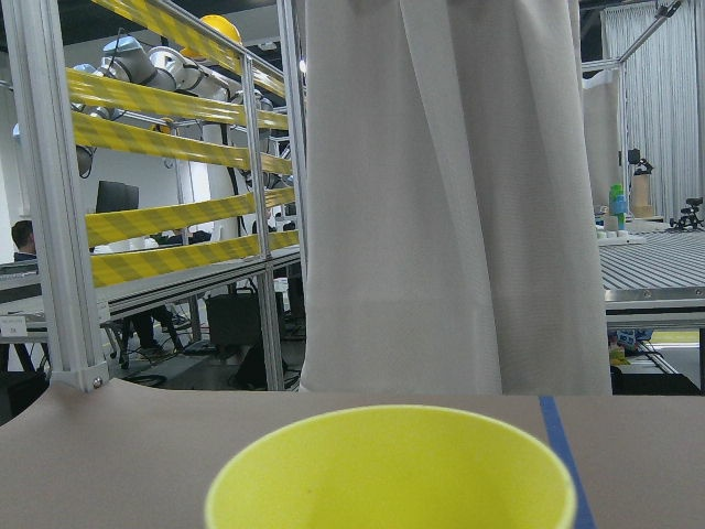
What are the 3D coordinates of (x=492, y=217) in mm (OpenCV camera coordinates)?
(246, -86, 897)

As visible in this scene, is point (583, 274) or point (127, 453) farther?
point (583, 274)

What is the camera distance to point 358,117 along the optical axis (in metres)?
0.966

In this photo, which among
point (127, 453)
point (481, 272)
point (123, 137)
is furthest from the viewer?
point (123, 137)

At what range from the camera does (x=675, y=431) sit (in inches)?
11.92

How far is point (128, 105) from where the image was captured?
60.53 inches

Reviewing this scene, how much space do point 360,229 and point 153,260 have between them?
2.900ft

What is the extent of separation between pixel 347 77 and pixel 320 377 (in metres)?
0.575

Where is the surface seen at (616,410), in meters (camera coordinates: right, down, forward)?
(0.173, 0.095, 0.336)

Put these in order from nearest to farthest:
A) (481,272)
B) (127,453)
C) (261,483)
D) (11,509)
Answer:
(261,483), (11,509), (127,453), (481,272)

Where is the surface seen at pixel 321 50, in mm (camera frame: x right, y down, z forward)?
(-58, -398, 939)

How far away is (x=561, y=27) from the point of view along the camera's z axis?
792mm

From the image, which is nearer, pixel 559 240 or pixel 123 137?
pixel 559 240

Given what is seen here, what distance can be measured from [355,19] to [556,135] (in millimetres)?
430

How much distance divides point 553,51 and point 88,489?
0.817 metres

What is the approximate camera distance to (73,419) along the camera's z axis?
39.8cm

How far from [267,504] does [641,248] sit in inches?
61.94

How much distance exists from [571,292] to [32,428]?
74.0 cm

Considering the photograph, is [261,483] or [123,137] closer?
[261,483]

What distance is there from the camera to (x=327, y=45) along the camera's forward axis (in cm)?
93.9

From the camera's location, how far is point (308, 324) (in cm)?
100.5

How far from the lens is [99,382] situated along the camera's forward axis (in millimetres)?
449

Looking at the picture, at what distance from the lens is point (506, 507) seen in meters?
0.125
